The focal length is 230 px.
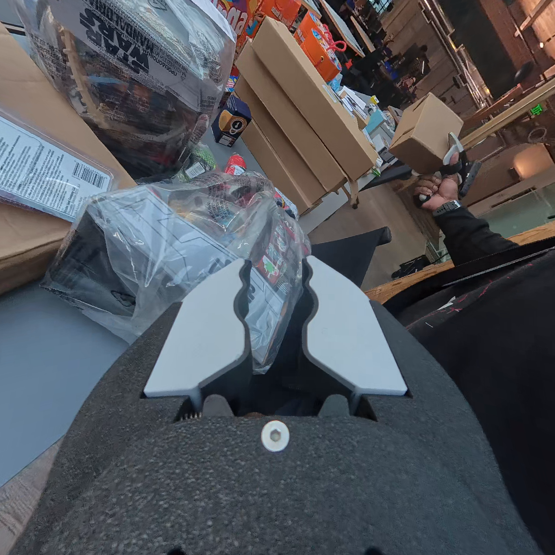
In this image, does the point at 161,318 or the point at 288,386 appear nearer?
the point at 161,318

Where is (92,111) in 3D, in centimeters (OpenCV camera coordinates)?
(-23.8, -21.3, 29.9)

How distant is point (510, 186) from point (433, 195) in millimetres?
5759

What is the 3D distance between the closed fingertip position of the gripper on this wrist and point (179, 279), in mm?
99

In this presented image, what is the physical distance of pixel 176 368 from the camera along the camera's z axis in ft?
0.222

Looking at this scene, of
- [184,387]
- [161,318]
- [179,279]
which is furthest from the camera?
[179,279]

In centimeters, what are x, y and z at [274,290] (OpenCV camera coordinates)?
(-0.3, 1.4, 25.5)

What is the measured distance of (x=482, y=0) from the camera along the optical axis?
4047 mm

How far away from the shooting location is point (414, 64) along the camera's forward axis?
15.612ft

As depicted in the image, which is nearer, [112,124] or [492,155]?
[112,124]

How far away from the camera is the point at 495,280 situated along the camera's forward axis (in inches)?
11.55

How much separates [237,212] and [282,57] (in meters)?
0.512

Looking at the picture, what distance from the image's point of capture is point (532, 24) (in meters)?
3.950

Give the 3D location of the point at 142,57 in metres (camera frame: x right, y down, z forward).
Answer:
(-0.149, -0.243, 0.257)

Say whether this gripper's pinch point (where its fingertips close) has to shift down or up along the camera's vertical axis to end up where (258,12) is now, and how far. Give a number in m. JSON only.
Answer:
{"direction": "up", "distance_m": 0.716}

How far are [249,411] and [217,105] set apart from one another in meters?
0.421

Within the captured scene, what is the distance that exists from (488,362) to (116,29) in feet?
1.632

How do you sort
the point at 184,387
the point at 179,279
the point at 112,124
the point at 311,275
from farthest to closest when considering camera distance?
the point at 112,124 > the point at 179,279 > the point at 311,275 > the point at 184,387

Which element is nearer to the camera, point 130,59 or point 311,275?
point 311,275

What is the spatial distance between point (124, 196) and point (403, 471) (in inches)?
8.44

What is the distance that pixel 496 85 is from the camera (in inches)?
175.85

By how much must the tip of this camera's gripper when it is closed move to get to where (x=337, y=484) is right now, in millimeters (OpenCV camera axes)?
(12, 48, -101)

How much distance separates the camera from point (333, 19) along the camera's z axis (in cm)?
329.9

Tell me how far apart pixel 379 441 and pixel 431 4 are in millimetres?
7310

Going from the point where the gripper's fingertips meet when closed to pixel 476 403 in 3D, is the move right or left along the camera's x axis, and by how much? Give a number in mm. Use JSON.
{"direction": "right", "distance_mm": 180}

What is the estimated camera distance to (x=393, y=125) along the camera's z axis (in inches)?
90.13

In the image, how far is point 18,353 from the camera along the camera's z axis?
26.5 centimetres
